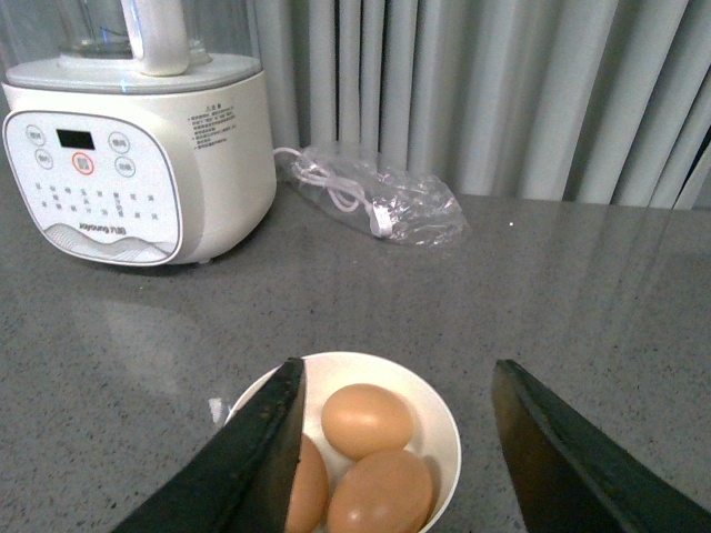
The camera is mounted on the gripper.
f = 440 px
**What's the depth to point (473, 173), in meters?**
0.61 m

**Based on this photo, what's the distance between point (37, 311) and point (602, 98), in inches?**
26 in

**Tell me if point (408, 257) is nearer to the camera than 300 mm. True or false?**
False

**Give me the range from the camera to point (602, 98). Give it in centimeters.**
55 cm

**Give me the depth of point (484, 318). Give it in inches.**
15 in

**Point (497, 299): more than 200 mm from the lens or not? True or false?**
True

